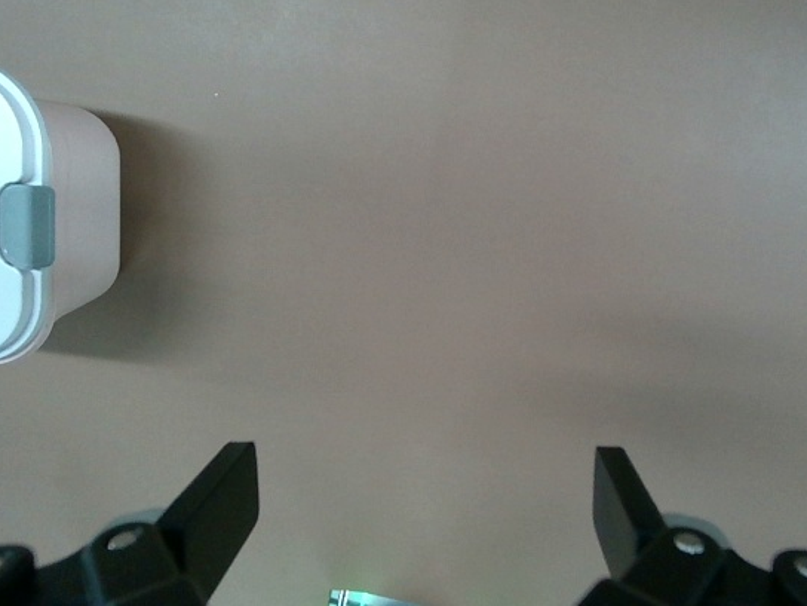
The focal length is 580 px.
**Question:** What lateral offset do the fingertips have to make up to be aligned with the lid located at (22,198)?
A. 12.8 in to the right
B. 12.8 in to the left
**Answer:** B

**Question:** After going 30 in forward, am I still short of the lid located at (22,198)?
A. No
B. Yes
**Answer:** A

